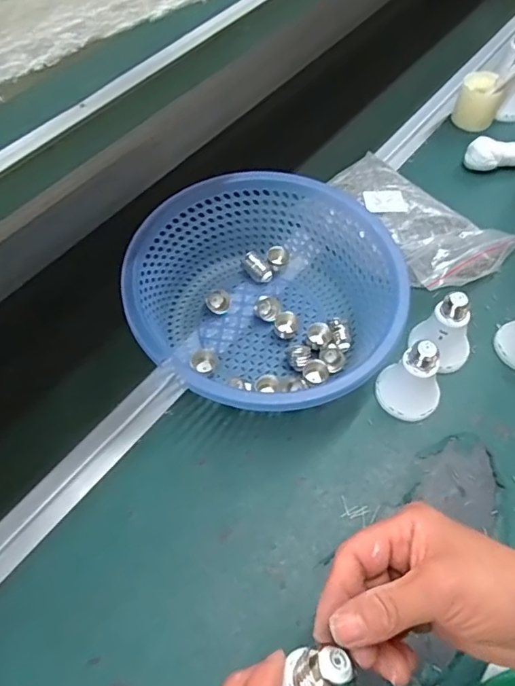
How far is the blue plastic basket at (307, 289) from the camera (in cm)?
56.7
